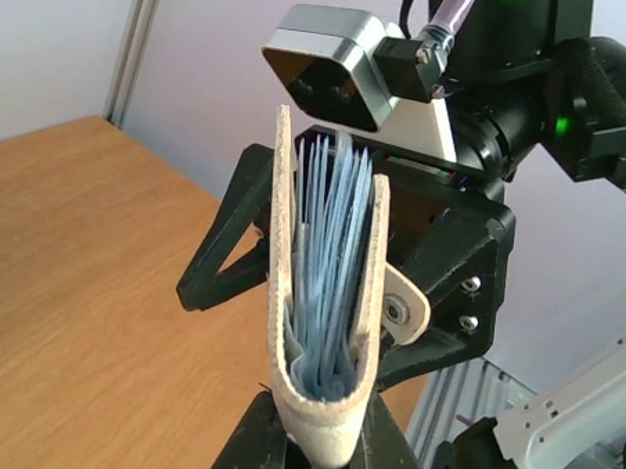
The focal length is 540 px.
Can you tell how far the card holder located at (323,274) is from the camera?
about 9.0 cm
Let me know the depth of pixel (463,201).
about 19.8 cm
Range to pixel (616,79)?
about 27.0 cm
Let me know the depth of pixel (86,7).
about 77.2 cm
Order pixel (524,415) and pixel (395,140) by distance to the camera: which is closest?
pixel (395,140)
Can you tell if pixel (373,317) is more than 20 cm away from the camera? Write 1 for yes and 0 for no.
0
At what distance from the camera does pixel (254,173) appear?
about 24.2 cm
